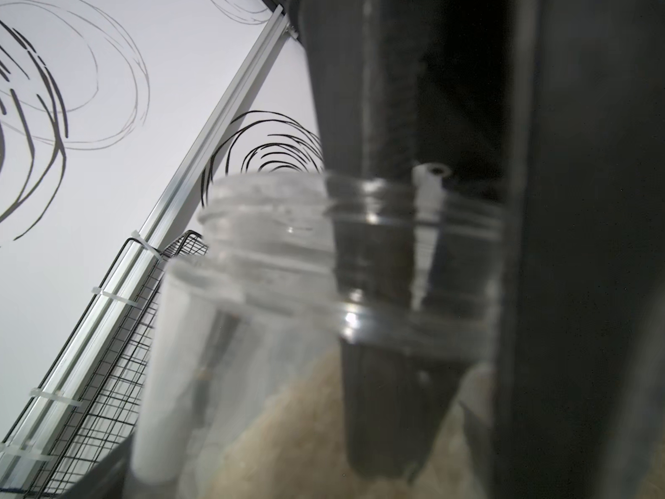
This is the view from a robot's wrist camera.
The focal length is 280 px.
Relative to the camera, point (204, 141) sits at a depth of 416 millimetres.
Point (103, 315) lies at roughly 313 millimetres from the camera.
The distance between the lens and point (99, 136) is 358 millimetres.
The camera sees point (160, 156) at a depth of 404 millimetres.
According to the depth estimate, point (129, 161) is 377 millimetres from the camera.
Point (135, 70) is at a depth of 395 millimetres.
